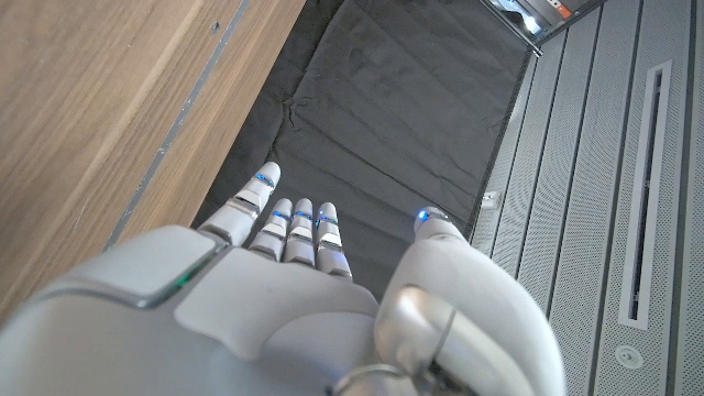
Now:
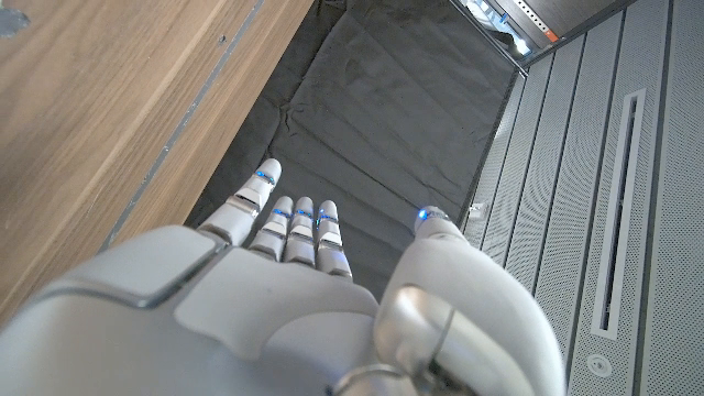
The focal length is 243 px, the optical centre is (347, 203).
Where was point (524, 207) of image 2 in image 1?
[539, 196]
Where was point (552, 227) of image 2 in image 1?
[571, 216]
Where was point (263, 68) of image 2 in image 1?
[263, 61]
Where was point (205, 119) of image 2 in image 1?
[203, 117]
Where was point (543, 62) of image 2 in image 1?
[556, 39]
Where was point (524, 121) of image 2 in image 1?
[537, 103]
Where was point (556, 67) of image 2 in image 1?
[570, 44]
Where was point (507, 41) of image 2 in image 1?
[516, 20]
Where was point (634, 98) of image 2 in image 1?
[658, 71]
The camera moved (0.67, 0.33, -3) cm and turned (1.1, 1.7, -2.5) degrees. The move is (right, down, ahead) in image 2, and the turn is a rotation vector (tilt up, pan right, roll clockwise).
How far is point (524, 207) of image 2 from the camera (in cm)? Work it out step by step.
Same point in image 1: (539, 196)
Lens distortion: small
Without the rotation = (539, 196) rotated by (-1.1, -1.7, 2.5) degrees = (528, 209)
Disparity in x = 528 − 524 = 4 px, too small to triangulate
Depth by eye ≈ 162.5 cm
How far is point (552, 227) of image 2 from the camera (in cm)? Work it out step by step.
Same point in image 1: (571, 216)
Lens distortion: small
Without the rotation = (571, 216) rotated by (-1.1, -1.7, 2.5) degrees = (557, 230)
Disparity in x = 557 − 552 = 5 px, too small to triangulate
Depth by eye ≈ 140.5 cm
